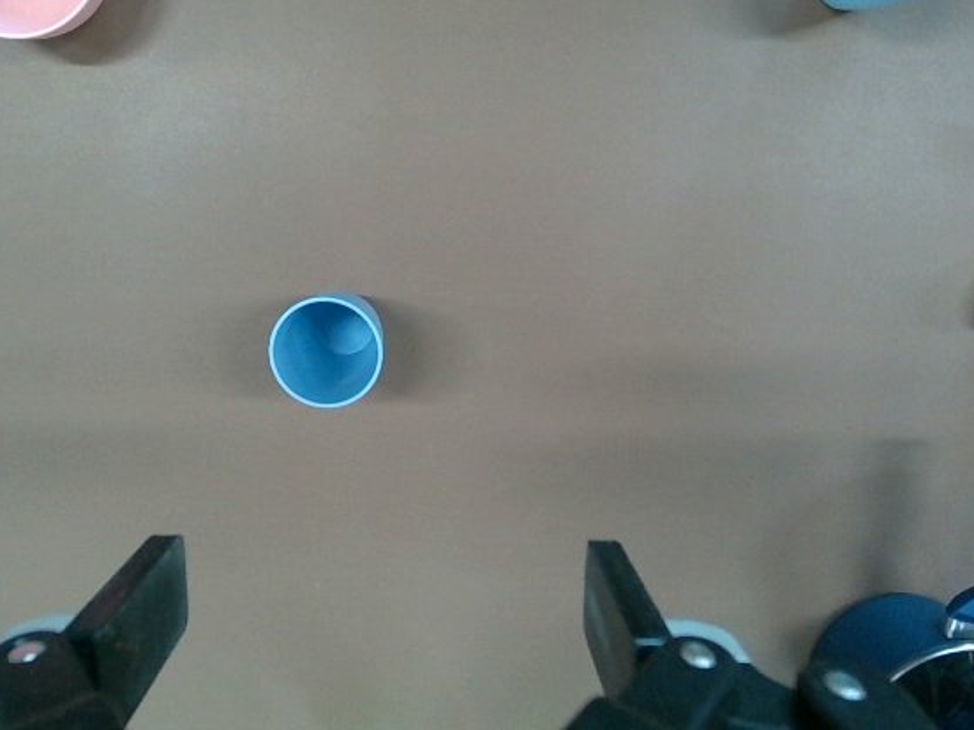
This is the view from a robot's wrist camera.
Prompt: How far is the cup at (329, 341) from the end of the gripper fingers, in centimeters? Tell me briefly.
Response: Something like 41.7 centimeters.

